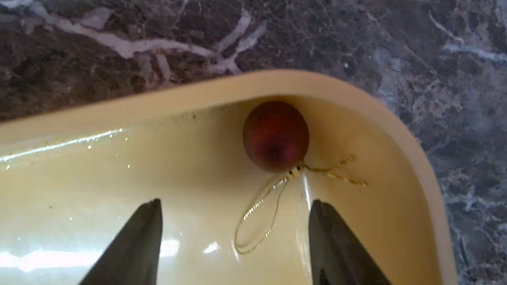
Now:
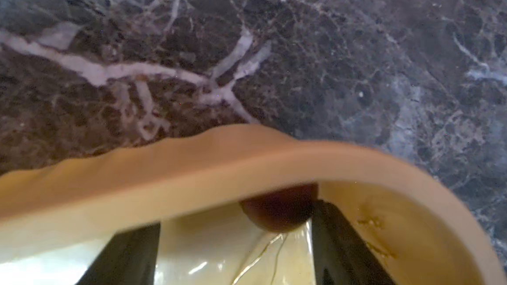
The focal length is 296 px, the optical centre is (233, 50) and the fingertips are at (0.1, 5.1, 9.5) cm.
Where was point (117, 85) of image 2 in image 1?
[142, 57]
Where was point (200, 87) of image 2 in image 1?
[208, 59]
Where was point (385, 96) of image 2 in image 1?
[368, 67]
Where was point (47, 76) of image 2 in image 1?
[87, 50]
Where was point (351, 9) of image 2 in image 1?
out of view
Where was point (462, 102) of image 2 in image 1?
[440, 72]
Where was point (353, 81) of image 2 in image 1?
[339, 53]
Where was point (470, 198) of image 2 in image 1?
[450, 158]
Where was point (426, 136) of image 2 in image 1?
[407, 102]
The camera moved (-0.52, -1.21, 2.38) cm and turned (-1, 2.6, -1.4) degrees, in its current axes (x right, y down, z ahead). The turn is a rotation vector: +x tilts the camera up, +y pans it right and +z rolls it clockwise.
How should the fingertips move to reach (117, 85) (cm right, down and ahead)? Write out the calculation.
Match in image 1: (142, 57)
Lens distortion: small
Corrected for the turn = (142, 57) rotated by (1, -2.6, 1.4) degrees = (127, 49)
Parallax in y = 49 - 85 = -36 px
Pixels from centre = 49 - 50 = -1 px
Depth = (focal length × move down - pixels from centre × move ahead) / parallax = (296 × (-1.21) - (-1) × 2.38) / (-36) = (-358.16 - (-2.38)) / (-36) = -355.78 / (-36) = 9.9 cm
Right of the camera = (x - centre x) × depth / focal length = (117 - 233) × 9.9 / 296 = -3.9 cm
Down from the camera = (y - centre y) × depth / focal length = (85 - 50) × 9.9 / 296 = 1.2 cm
From the fingertips = (right, down, depth) - fingertips = (-3.9, 1.2, 9.9) - (0.1, 5.1, 9.5) = (-4.0, -3.9, 0.4) cm
Between the fingers? no
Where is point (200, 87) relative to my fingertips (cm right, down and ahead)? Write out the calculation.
Match in image 1: (208, 59)
Lens distortion: small
Corrected for the turn = (208, 59) rotated by (1, -2.6, 1.4) degrees = (194, 53)
Parallax in y = 53 - 87 = -34 px
Pixels from centre = 53 - 50 = 3 px
Depth = (focal length × move down - pixels from centre × move ahead) / parallax = (296 × (-1.21) - 3 × 2.38) / (-34) = (-358.16 - 7.14) / (-34) = -365.3 / (-34) = 10.7 cm
Right of the camera = (x - centre x) × depth / focal length = (200 - 233) × 10.7 / 296 = -1.2 cm
Down from the camera = (y - centre y) × depth / focal length = (87 - 50) × 10.7 / 296 = 1.3 cm
From the fingertips = (right, down, depth) - fingertips = (-1.2, 1.3, 10.7) - (0.1, 5.1, 9.5) = (-1.3, -3.8, 1.2) cm
Between the fingers? no
